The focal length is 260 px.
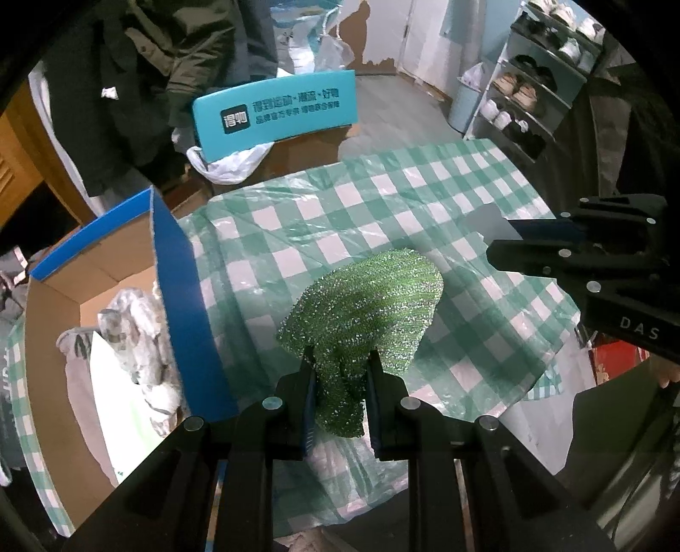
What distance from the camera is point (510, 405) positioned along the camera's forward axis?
0.224m

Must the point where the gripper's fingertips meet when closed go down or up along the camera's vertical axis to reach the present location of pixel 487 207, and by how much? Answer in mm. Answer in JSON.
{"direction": "up", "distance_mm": 81}

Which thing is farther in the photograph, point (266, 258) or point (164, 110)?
point (164, 110)

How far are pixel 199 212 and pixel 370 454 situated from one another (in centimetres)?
34.2

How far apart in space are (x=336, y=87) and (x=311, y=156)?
0.607 feet

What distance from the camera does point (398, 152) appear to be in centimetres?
37.4

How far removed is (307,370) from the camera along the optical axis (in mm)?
95

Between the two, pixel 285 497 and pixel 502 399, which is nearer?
pixel 285 497

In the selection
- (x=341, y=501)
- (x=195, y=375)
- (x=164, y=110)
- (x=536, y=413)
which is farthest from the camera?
(x=536, y=413)

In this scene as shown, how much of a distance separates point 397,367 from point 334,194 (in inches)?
10.81

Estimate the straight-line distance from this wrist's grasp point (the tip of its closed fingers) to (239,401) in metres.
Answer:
0.153

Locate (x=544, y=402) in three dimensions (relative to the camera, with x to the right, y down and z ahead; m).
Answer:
(0.673, 0.380, 0.590)

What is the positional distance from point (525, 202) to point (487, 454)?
50.0 centimetres

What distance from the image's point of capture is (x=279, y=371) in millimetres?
234

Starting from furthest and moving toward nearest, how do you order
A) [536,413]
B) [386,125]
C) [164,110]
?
[386,125] > [536,413] > [164,110]

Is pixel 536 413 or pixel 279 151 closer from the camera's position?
pixel 279 151

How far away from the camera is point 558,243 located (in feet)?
0.306

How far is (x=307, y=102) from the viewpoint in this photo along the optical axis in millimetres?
427

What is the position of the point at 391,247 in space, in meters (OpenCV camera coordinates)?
(0.068, -0.050, 0.326)

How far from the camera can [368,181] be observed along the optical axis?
35.5 centimetres

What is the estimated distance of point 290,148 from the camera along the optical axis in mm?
503

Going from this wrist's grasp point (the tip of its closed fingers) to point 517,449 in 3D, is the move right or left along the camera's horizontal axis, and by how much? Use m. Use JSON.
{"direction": "right", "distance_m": 0.050}

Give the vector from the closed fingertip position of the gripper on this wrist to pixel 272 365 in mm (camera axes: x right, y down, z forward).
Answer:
(-63, 41, 104)

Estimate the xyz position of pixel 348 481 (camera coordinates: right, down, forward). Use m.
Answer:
(0.009, 0.182, 0.193)

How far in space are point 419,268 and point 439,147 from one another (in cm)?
38.3

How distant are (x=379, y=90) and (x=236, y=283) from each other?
1559 mm

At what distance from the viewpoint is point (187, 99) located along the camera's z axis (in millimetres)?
307
